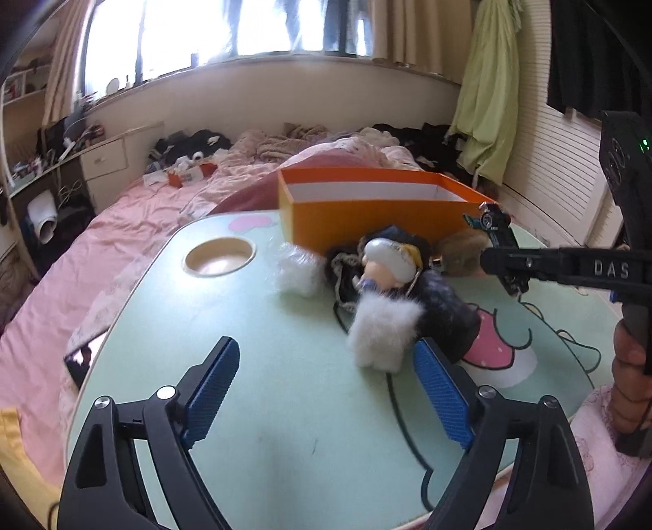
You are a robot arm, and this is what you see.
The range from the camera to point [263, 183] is 0.374 metres.
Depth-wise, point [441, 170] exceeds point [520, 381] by 0.997 metres.
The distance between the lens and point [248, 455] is 0.097 metres.
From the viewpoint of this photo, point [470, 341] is 0.128 metres away.
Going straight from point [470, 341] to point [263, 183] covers 0.357 metres.
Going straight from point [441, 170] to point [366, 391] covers 1.300 metres.
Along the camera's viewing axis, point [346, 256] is 0.187 metres out.
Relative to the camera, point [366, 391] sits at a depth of 0.132 metres.
